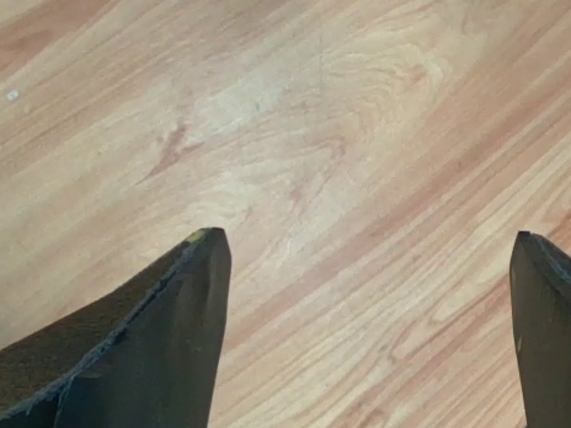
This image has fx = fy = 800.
depth difference (the spot at <415, 372> farther than the spot at <561, 290>) (millimeters): 246
the spot at <142, 186> camera range (millimeters): 311
depth of the spot at <3, 406> (millimeters): 74
the spot at <154, 395> depth value (millimeters): 104
the spot at <432, 27> observed depth (millimeters): 345
camera range to the spot at <79, 53> (millimeters): 299
